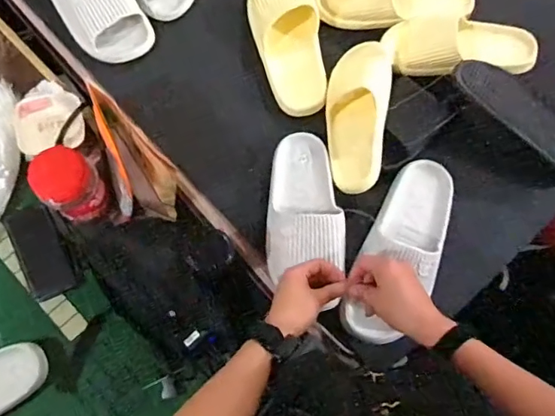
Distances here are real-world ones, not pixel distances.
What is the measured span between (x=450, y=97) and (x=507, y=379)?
16.66 inches

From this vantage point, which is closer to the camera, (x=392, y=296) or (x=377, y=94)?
(x=392, y=296)

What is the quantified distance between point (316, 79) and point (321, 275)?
34.9 centimetres

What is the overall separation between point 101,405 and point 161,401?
9.8 centimetres

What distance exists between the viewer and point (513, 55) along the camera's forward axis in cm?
79.0

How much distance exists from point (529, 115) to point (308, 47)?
1.216 ft

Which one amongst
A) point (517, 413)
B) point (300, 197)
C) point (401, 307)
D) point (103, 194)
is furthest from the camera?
point (103, 194)

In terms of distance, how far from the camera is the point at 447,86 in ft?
2.469

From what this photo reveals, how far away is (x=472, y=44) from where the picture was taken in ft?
2.504

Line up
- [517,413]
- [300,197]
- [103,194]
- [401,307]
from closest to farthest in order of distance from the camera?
1. [517,413]
2. [401,307]
3. [300,197]
4. [103,194]

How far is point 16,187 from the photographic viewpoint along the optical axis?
84.9cm

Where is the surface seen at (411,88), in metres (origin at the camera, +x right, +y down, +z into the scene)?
(0.204, -0.181, 0.770)

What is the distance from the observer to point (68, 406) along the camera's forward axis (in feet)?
2.557

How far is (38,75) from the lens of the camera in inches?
37.45

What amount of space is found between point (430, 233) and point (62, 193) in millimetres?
566

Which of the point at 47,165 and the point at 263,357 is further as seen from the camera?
the point at 47,165

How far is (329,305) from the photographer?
70.8cm

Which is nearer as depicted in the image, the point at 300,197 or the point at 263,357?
the point at 263,357

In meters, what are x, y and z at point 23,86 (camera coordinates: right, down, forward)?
(-0.468, -0.223, 0.935)

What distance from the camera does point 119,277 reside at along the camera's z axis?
32.10 inches

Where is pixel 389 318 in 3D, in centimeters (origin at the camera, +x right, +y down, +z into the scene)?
(13.3, 13.2, 58.9)

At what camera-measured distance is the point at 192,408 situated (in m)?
0.477

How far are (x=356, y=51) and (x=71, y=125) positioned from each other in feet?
1.594
